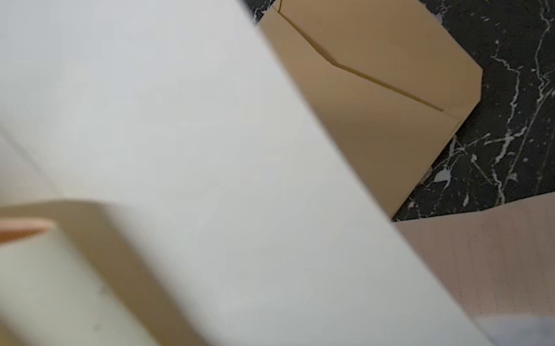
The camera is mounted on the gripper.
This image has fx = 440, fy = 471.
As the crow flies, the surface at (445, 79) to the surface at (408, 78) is 2.7cm.
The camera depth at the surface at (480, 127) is 24.8cm.
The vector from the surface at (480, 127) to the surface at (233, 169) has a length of 22.8cm.
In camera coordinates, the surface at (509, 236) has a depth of 21.9cm.
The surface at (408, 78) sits 28.0cm from the camera.
